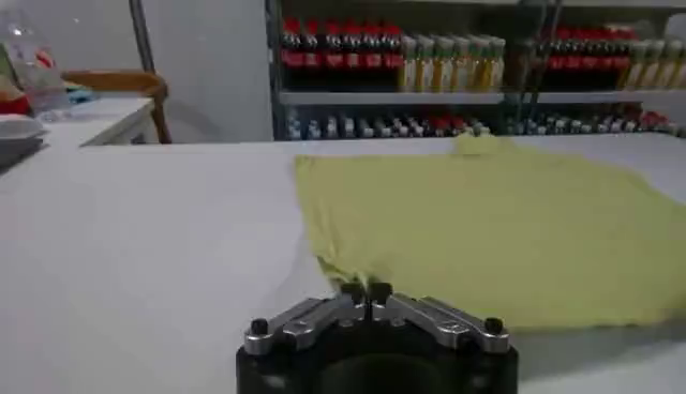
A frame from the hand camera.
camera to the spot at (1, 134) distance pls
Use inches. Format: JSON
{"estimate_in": 24.7}
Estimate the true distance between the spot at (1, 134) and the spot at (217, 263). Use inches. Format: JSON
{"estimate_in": 23.1}
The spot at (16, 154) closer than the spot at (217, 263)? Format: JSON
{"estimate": false}
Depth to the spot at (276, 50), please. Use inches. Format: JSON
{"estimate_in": 45.8}
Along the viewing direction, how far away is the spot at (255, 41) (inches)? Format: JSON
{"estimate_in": 67.8}
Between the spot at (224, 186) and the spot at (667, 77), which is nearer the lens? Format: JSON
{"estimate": "spot at (224, 186)"}
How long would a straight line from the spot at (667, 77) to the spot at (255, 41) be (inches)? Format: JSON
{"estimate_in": 73.0}
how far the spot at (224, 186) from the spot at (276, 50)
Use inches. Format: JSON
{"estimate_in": 32.4}
